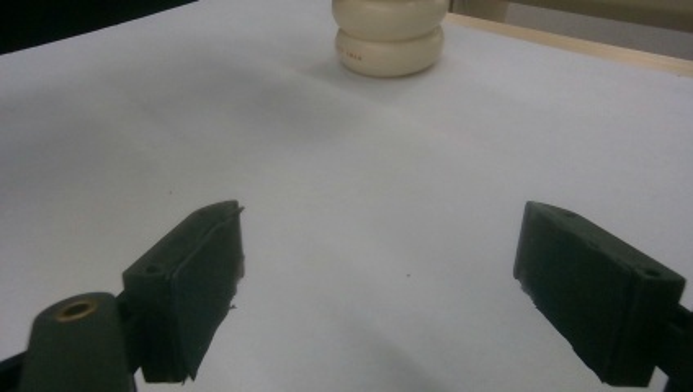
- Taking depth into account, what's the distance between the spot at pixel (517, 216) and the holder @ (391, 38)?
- 18.6 cm
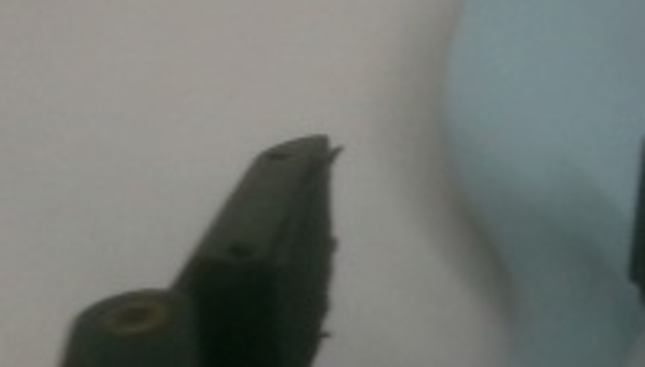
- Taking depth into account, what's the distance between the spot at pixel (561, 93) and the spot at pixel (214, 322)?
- 10.3 cm
